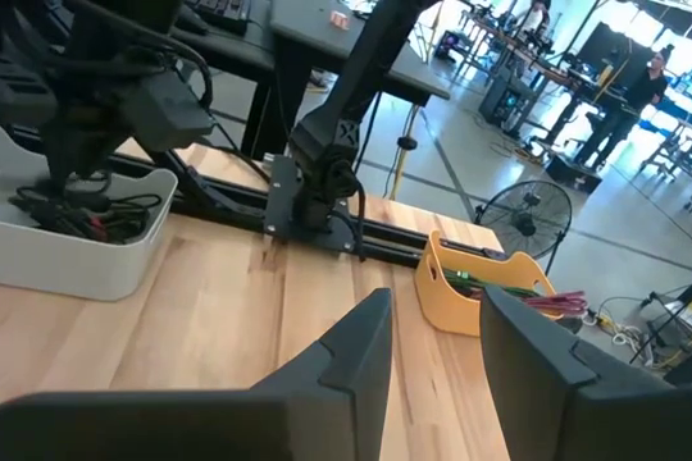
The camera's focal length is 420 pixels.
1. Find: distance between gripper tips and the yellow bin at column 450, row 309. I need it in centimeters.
43.9
